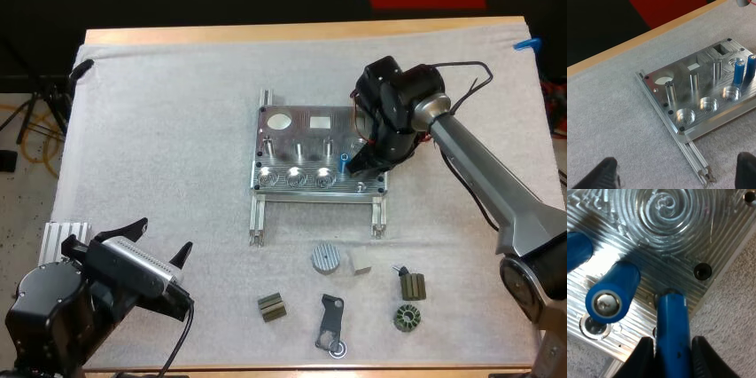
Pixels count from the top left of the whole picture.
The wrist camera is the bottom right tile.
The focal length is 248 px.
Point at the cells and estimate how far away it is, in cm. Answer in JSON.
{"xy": [613, 292], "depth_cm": 10.2}
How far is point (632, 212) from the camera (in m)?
0.137
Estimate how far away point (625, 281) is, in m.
0.114
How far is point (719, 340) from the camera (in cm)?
22.5
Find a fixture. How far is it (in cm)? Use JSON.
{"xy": [730, 230], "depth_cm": 13.9}
